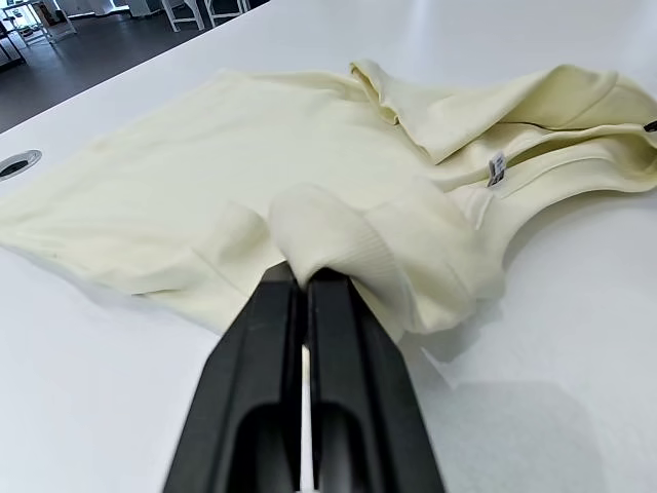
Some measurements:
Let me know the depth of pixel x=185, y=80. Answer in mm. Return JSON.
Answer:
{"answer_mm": 445}
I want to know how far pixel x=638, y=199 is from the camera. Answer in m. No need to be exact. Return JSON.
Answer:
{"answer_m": 0.19}
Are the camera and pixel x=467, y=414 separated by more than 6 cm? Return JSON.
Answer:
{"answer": true}
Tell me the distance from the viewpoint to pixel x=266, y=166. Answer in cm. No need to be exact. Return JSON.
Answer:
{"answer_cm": 27}
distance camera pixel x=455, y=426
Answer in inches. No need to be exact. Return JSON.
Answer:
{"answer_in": 5}
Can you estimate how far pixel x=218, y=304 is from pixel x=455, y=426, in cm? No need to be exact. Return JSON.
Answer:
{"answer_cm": 12}
